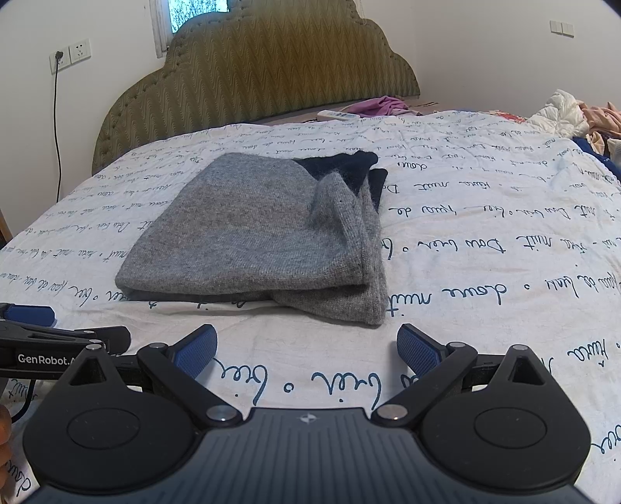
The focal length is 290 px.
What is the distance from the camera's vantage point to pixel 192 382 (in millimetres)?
67

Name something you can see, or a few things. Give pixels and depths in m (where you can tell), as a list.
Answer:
- power strip [336,114]
- olive padded headboard [264,74]: 1.104 m

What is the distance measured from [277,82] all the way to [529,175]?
117.4cm

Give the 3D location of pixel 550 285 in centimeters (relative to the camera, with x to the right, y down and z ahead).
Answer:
(18.5, 2.0, 16.4)

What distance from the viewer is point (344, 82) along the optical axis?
1.399m

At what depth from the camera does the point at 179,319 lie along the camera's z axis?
185 millimetres

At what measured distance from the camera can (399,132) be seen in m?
0.580

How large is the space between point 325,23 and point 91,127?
1.223m

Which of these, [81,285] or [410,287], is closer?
[410,287]

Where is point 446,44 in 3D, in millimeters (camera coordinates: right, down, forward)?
(974, -1514, 1452)

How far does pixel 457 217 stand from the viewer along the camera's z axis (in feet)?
0.860

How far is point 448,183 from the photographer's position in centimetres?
32.9

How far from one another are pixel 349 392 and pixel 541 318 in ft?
0.452

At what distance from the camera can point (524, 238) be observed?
0.219 m

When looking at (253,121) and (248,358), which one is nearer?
(248,358)

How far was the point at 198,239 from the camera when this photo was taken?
225 millimetres

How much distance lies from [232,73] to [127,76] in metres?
0.445

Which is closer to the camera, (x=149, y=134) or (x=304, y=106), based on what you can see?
(x=149, y=134)
